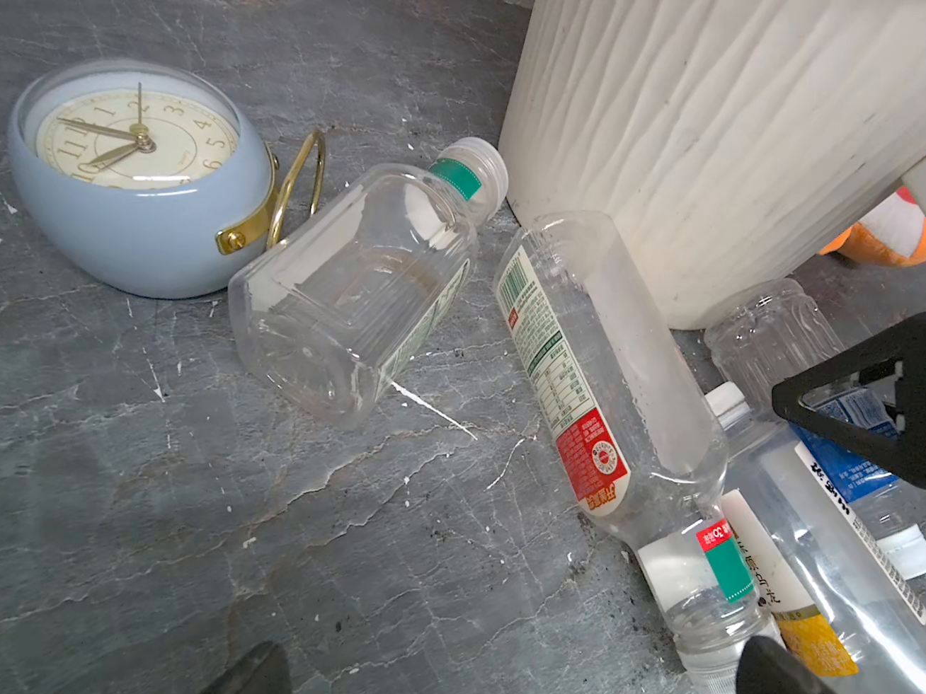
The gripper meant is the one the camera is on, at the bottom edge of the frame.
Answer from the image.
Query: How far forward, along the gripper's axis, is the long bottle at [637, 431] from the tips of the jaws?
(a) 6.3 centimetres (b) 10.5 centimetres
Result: (b)
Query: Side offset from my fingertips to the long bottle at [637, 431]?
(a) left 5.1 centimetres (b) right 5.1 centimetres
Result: (b)
